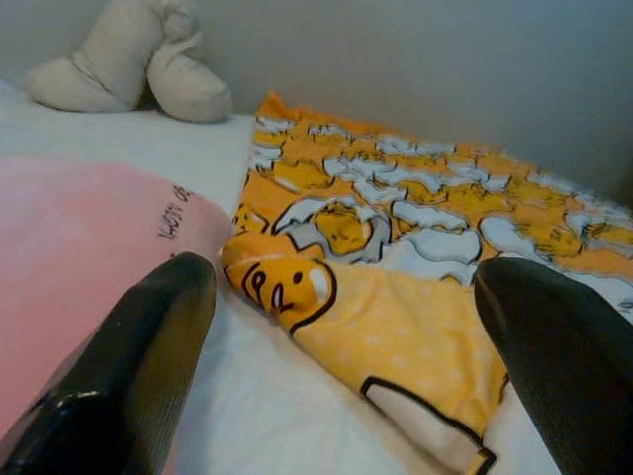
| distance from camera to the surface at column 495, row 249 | 576 millimetres |
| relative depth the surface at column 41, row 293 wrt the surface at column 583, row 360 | 129 millimetres |
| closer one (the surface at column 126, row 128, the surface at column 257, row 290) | the surface at column 257, row 290 |
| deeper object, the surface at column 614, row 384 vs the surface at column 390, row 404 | the surface at column 390, row 404 |
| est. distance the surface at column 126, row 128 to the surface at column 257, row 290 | 685 millimetres |
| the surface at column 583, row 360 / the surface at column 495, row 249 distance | 552 millimetres |
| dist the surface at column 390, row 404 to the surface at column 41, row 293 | 228 millimetres |
